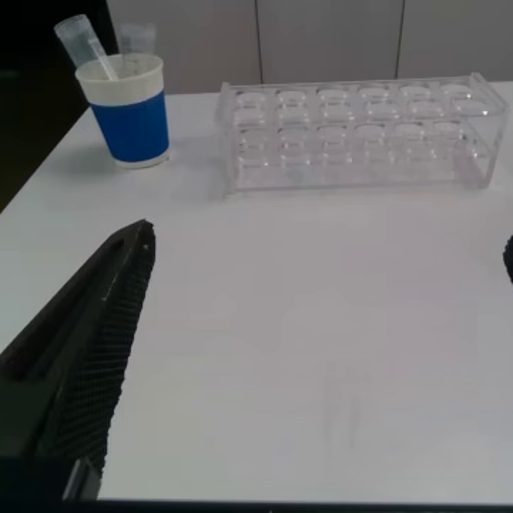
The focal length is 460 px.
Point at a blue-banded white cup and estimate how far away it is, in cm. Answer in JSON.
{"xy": [126, 99], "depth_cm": 40.6}
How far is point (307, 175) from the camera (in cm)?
41.1
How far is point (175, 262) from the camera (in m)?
0.35
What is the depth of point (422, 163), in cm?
40.7
